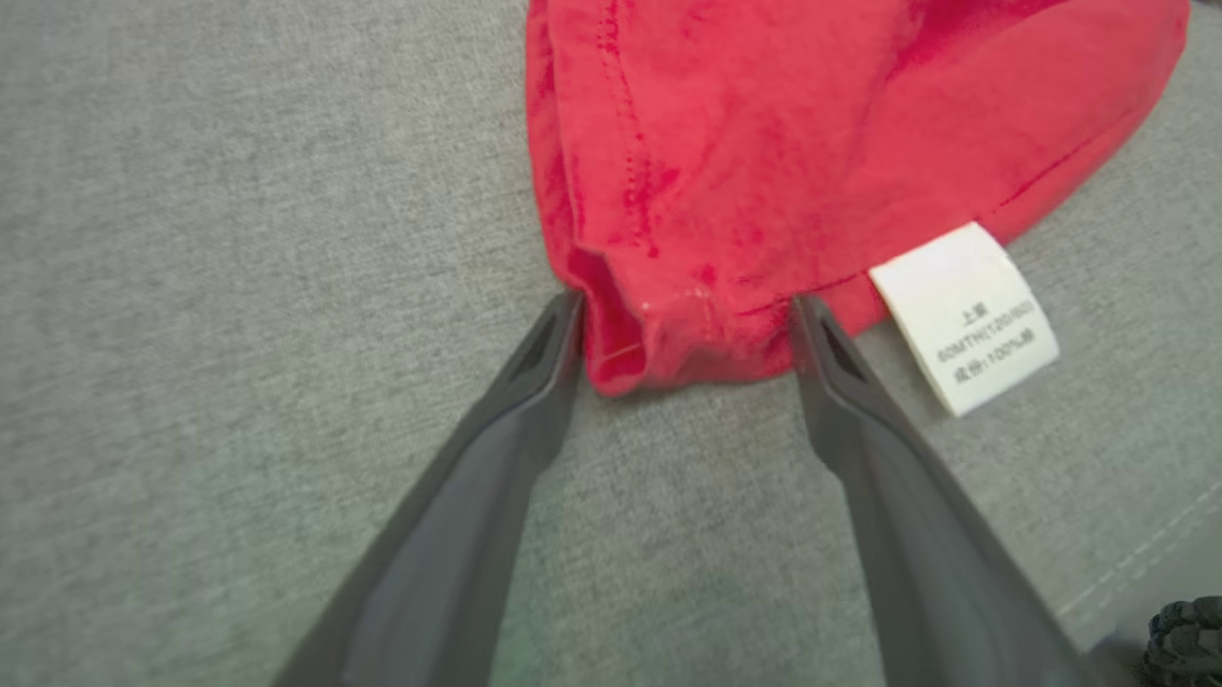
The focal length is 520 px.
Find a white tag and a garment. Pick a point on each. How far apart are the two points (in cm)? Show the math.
White tag: pixel (952, 286), depth ≈ 9.9 cm
Garment: pixel (832, 82), depth ≈ 11.2 cm
Difference across the image ≈ 4.8 cm
Depth difference = 11.2 − 9.9 = 1.3 cm
Total distance = √(difference across the image² + depth difference²) = √(4.8² + 1.3²) = 5.0 cm
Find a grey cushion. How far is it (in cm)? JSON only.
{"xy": [266, 284], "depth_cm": 9.2}
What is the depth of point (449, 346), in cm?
9.3
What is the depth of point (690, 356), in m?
0.094
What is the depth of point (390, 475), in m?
0.084
